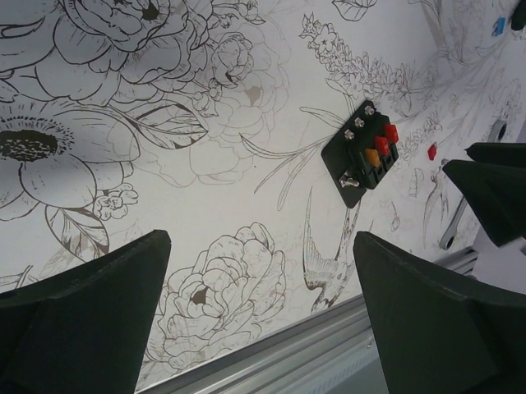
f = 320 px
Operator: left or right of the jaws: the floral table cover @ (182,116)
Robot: left
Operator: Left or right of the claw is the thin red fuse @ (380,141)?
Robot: right
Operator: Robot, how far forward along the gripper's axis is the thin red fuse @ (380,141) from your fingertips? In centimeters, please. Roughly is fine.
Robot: 13
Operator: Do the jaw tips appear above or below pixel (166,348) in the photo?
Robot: above
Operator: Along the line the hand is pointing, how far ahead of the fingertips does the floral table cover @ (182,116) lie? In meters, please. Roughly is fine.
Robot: 0.08
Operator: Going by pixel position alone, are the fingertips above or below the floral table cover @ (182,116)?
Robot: below
